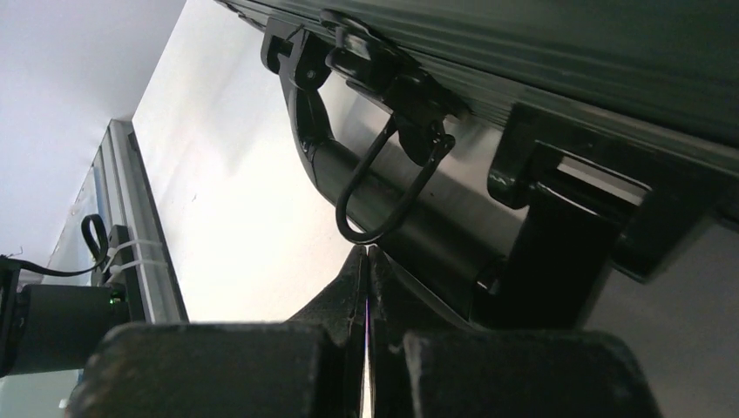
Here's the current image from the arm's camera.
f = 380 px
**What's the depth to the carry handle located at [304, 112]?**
I'd say 6.0 in.

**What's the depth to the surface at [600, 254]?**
I'd say 2.7 in.

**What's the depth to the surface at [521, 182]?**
I'd say 2.9 in.

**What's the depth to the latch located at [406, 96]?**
I'd say 3.9 in.

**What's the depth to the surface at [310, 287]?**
I'd say 7.0 in.

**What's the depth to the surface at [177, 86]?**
I'd say 14.2 in.

